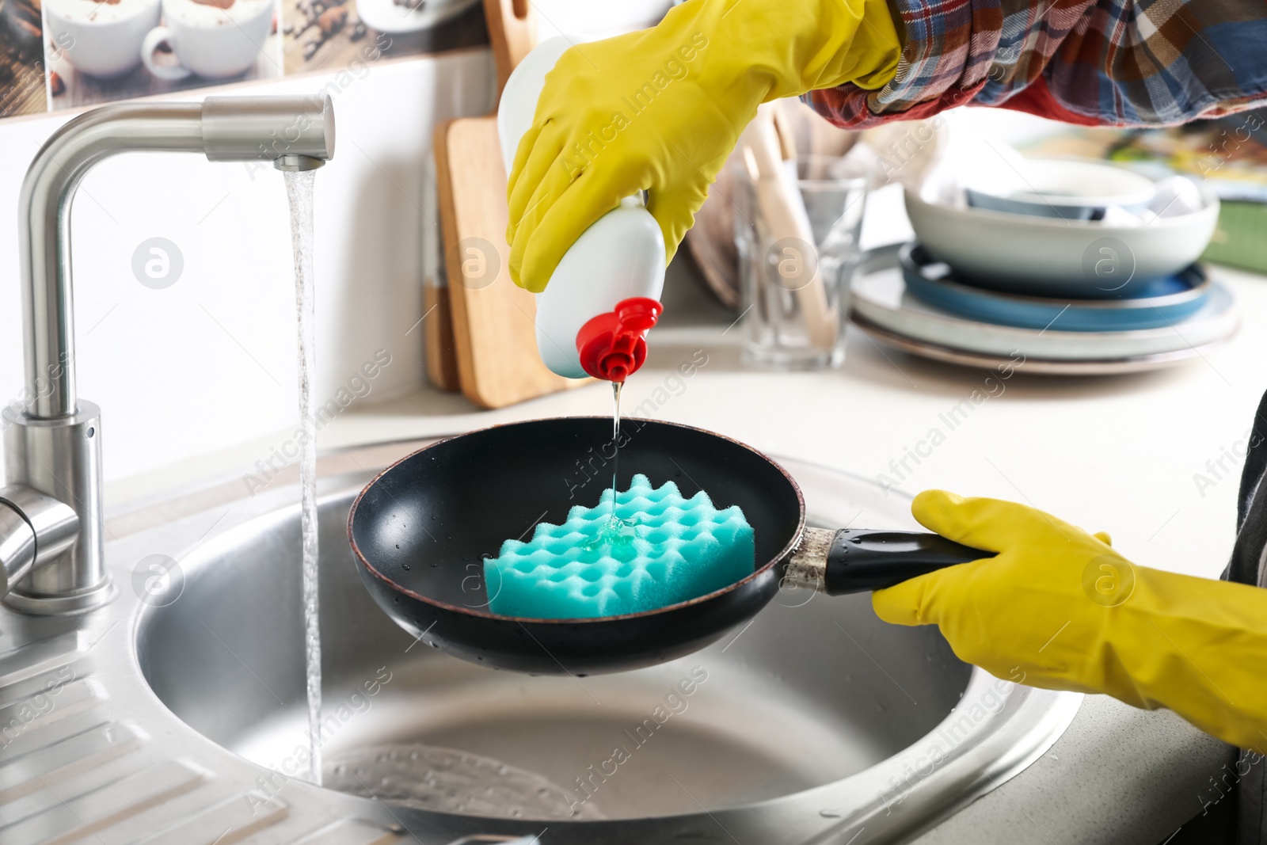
Prompt: Sanity check: how long is the white bowl at <1058, 249> really?
A. 0.14 m
B. 0.21 m
Response: B.

Prompt: Identify the larger of the blue plate at <1055, 312> and the teal sponge.
A. the teal sponge
B. the blue plate
Response: B.

Prompt: Checking: how far is the white plate at <1030, 363> from my camera right now?
A. 1.31 m
B. 1.97 m
C. 2.95 m
Response: A.

Prompt: Need the white plate at <1030, 363>'s length.
A. 0.45 m
B. 0.27 m
Response: B.

Prompt: For this image, determine the depth of the blue plate at <1055, 312>.
A. 2.83 m
B. 1.31 m
C. 6.10 m
Response: B.

Prompt: Which one's nearer, the white bowl at <1058, 249> or the teal sponge?
A. the teal sponge
B. the white bowl
Response: A.

